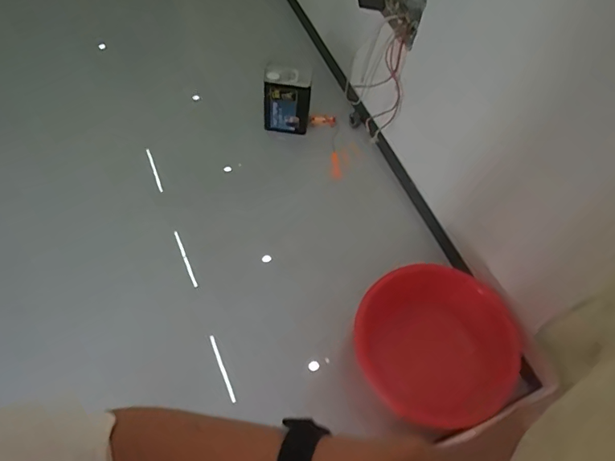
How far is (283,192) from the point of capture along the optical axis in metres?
1.772

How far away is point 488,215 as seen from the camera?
1486mm

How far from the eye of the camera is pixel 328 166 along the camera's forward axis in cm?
207.9

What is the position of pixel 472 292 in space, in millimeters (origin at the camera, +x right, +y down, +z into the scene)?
(464, 175, 1381)

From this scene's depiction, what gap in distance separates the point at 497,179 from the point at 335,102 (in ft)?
2.682

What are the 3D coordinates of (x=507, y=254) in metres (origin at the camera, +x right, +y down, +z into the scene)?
(0.599, 0.071, 1.468)

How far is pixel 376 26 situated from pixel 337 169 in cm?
58.1

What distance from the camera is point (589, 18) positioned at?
4.049ft

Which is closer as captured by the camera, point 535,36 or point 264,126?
point 535,36

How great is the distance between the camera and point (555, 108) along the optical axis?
4.386 ft

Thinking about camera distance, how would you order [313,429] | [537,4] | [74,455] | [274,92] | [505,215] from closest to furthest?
[74,455]
[313,429]
[537,4]
[505,215]
[274,92]

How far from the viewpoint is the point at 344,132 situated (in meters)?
2.032

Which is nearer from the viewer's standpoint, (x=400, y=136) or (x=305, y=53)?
(x=400, y=136)

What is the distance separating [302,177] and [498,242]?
90.5 cm

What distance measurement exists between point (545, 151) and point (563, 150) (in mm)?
46

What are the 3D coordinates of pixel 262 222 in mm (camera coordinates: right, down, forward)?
(-168, -29, 1827)

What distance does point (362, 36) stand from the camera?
184.4 cm

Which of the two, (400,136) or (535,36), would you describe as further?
(400,136)

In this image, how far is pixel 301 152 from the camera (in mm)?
2069

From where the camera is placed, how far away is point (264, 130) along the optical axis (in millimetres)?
2048

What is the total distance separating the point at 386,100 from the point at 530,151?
21.92 inches

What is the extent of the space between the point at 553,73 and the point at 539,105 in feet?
0.287

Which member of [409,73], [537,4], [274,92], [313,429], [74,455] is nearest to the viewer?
[74,455]
